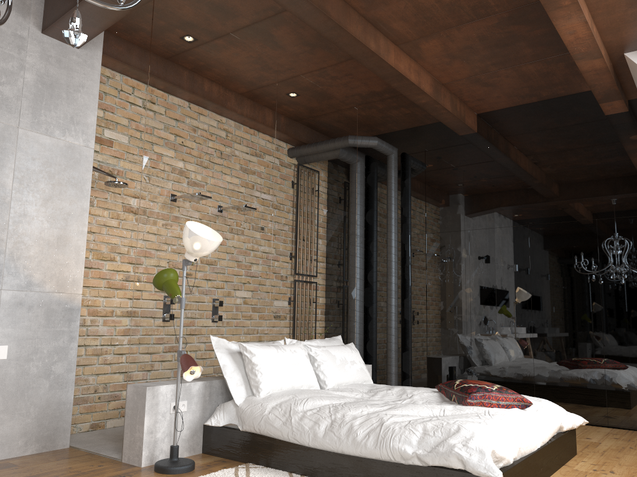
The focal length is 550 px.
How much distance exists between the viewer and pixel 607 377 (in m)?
5.28

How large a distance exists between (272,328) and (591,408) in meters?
3.19

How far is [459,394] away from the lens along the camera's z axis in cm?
381

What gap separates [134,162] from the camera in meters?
5.09

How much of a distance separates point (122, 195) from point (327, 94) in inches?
93.1

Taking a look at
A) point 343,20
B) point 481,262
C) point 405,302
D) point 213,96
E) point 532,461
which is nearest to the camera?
point 532,461

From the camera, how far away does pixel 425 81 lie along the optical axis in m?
5.33

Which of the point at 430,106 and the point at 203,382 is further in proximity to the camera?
the point at 430,106

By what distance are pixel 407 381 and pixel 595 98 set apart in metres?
3.70

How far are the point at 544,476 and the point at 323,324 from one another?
2.59 m

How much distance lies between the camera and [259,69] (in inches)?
197

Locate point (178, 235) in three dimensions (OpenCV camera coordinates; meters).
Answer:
(-1.05, -0.02, 4.11)

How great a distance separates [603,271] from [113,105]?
16.1 ft

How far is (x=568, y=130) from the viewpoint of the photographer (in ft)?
19.0

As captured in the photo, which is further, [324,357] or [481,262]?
[481,262]

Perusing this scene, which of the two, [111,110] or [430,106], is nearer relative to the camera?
[111,110]

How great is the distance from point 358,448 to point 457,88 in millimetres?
3992

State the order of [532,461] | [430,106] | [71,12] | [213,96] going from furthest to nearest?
1. [430,106]
2. [213,96]
3. [71,12]
4. [532,461]

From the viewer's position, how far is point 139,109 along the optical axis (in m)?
5.18

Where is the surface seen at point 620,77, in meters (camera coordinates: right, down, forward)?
(2.74, -1.46, 5.01)

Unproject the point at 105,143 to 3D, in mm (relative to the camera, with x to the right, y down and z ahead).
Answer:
(-1879, -836, 4864)

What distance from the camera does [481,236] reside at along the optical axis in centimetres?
620

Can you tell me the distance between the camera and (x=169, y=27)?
13.7ft
